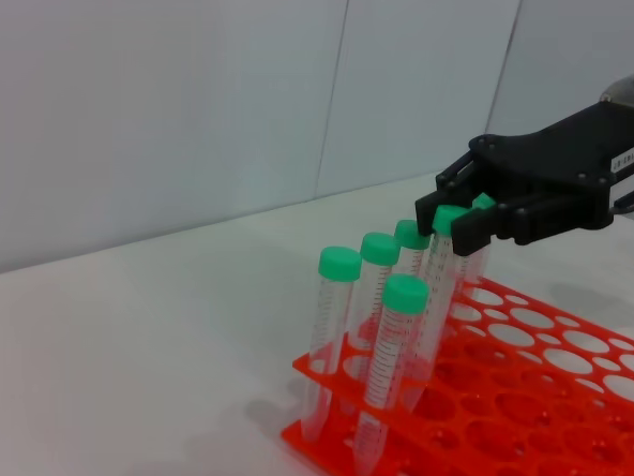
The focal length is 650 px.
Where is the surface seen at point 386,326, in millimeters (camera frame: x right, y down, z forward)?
(33, 42, 311)

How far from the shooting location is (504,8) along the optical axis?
2.951 ft

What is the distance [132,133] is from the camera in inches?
20.91

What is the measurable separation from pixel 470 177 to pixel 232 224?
0.324m

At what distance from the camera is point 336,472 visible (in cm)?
34.5

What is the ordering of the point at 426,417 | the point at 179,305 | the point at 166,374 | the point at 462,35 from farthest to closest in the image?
the point at 462,35
the point at 179,305
the point at 166,374
the point at 426,417

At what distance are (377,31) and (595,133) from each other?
1.319 ft

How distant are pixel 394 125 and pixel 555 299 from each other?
1.018 ft

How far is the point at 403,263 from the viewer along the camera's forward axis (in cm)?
38.1

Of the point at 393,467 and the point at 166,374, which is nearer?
the point at 393,467

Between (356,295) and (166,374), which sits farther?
(166,374)

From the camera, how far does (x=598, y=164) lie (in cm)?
33.9

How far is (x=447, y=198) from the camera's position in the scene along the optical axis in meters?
0.362

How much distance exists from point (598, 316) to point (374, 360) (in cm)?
34.9

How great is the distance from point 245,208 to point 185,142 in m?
0.116

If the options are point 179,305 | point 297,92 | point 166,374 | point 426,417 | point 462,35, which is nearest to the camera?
point 426,417

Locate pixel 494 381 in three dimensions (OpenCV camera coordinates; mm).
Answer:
(99, 80, 366)

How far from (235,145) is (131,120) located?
4.71 inches

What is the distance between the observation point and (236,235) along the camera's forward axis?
62.0 centimetres

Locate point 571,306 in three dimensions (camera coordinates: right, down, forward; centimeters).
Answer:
(23.2, 6.2, 60.1)

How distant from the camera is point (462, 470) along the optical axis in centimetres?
29.6

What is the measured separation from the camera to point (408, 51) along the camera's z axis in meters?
0.772

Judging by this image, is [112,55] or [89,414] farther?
[112,55]
